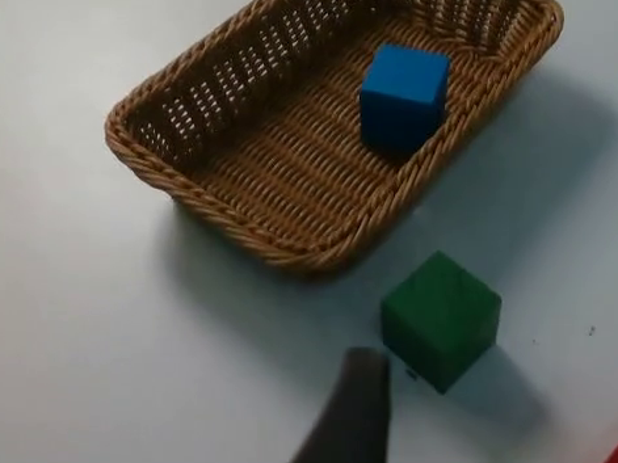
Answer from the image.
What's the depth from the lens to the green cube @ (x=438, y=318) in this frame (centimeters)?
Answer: ~44.0 centimeters
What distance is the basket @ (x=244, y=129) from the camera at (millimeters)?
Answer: ~592 millimeters
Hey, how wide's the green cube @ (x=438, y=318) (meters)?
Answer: ~0.066 meters
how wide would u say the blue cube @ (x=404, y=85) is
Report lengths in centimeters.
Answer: ~5.7 centimeters
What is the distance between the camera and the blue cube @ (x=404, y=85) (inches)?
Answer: ~21.0 inches
